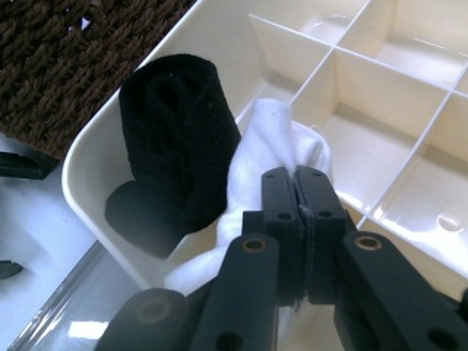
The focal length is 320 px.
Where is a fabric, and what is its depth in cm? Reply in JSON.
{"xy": [180, 127], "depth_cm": 13.2}
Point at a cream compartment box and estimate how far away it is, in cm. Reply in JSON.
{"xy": [427, 82], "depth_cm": 13.3}
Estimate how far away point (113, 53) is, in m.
0.207
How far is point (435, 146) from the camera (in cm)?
16.8
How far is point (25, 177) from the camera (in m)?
0.241
